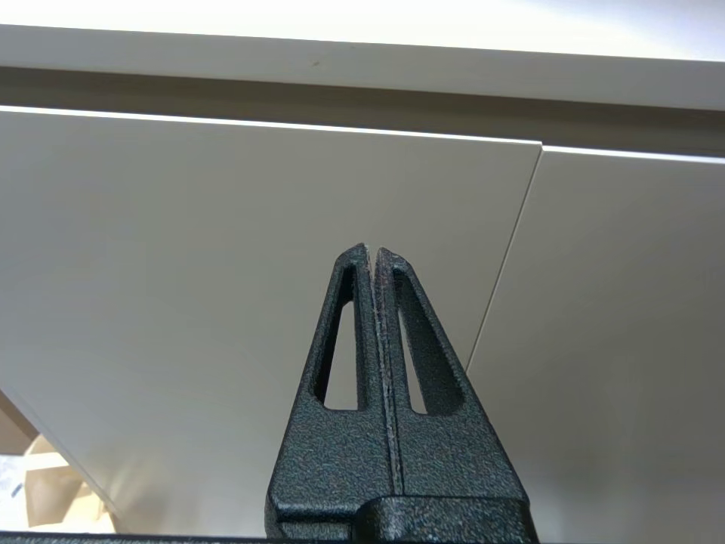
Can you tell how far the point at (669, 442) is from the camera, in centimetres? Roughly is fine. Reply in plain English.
The point at (669, 442) has a depth from the camera of 50 centimetres.
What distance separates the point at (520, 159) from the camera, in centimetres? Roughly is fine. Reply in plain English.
The estimated depth of the point at (520, 159) from the camera is 30 centimetres.
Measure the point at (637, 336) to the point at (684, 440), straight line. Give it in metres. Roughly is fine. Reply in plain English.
From the point at (637, 336) to the point at (684, 440) it is 0.19 metres.
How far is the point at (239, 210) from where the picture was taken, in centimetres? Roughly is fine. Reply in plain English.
Measured from the camera, the point at (239, 210) is 35 centimetres away.
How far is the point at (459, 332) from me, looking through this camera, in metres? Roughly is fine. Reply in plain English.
The point at (459, 332) lies at roughly 0.42 metres from the camera.
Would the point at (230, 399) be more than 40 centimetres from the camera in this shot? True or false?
true
